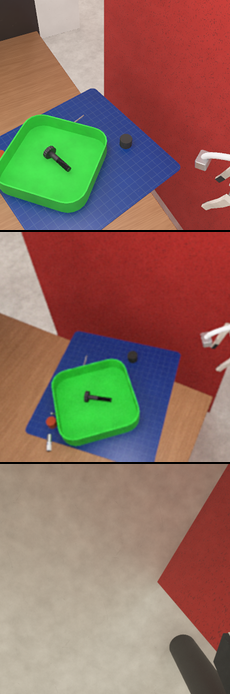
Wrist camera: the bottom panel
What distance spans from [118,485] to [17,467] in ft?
1.007

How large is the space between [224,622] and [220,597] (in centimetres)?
6.4

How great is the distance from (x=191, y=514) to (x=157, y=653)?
470 millimetres

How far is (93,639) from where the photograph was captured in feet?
3.065

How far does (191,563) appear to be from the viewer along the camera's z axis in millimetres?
694

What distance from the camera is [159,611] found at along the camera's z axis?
3.019 feet

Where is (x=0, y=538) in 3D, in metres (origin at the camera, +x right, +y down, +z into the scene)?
(-0.362, -0.129, 0.859)

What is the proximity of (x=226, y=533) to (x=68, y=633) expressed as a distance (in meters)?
0.584

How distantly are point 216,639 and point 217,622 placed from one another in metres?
0.033

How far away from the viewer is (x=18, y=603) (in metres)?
0.903

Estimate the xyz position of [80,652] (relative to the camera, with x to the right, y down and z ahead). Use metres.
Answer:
(-0.119, 0.252, 0.942)

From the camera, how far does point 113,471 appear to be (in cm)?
83.1

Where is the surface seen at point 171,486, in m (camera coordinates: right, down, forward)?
(0.170, -0.279, 0.844)

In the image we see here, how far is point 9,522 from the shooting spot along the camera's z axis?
0.851 metres

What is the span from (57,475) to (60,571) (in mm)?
293

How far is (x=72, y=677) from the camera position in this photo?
95.9 centimetres

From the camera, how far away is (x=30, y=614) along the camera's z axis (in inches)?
35.87

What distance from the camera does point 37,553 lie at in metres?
0.872
